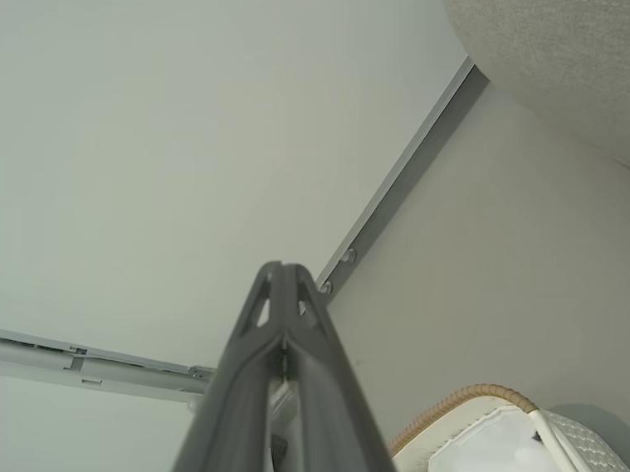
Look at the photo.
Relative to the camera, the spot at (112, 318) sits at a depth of 797 mm.
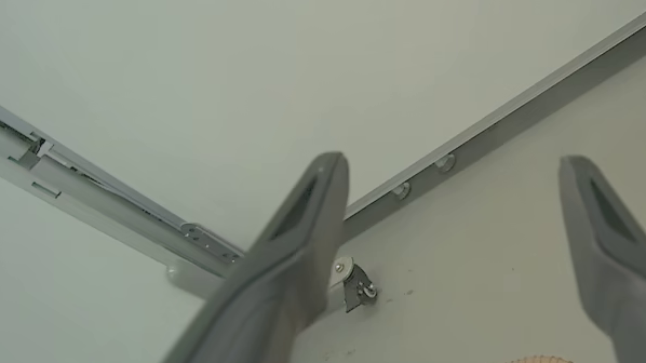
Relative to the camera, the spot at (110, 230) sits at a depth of 837 mm.
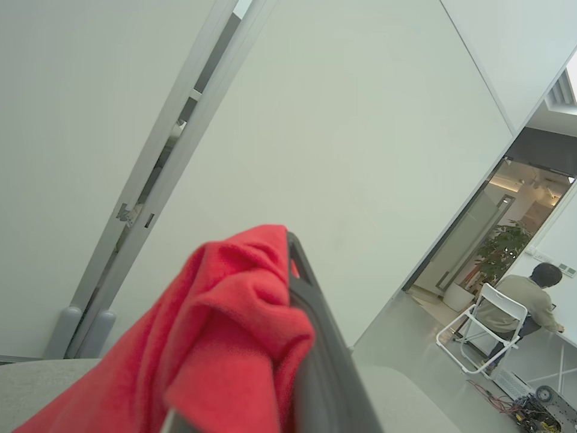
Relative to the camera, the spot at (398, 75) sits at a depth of 734 mm.
